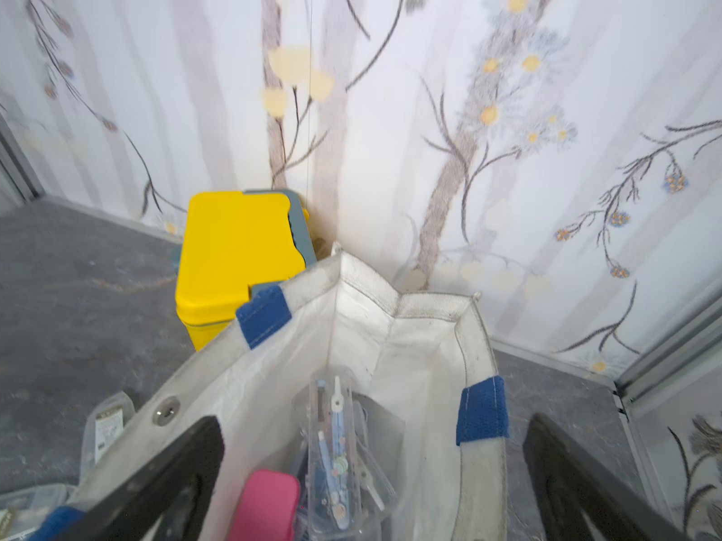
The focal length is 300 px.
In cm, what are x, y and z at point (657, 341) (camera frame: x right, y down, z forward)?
(44.9, 10.1, 45.3)

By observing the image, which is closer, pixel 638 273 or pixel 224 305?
pixel 224 305

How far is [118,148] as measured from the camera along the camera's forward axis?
0.548m

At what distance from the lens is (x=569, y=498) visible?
79 millimetres

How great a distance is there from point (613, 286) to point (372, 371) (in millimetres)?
361

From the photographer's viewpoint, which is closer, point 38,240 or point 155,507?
point 155,507

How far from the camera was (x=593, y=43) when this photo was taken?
0.960 ft

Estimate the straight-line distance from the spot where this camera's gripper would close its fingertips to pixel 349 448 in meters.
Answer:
0.223

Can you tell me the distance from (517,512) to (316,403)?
27.4cm

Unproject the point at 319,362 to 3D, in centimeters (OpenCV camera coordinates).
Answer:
(-4.4, 9.2, 33.1)

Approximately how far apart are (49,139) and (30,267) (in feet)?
0.749

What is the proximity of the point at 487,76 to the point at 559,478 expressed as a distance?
37.1 centimetres

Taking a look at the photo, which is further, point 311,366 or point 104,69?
point 104,69

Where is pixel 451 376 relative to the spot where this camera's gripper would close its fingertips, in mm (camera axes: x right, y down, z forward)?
(70, 30, 148)

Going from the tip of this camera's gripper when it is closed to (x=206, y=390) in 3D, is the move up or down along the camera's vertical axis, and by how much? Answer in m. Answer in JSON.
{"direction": "down", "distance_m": 0.027}

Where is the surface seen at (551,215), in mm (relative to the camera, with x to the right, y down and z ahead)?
(250, -67, 392)

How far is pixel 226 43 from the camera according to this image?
0.400 metres

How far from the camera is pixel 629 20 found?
27.6 cm

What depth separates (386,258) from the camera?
506 mm

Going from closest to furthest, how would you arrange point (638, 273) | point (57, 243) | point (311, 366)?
point (311, 366), point (638, 273), point (57, 243)

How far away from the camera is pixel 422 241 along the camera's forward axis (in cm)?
46.9

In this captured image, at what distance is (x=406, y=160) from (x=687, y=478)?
52.8 centimetres

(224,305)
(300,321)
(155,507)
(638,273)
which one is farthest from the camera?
(638,273)

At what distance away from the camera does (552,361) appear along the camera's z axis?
516mm

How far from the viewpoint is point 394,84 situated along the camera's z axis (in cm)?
36.8

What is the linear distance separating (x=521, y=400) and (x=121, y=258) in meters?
0.740

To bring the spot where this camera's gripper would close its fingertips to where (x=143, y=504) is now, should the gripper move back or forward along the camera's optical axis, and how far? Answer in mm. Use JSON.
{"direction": "back", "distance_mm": 26}
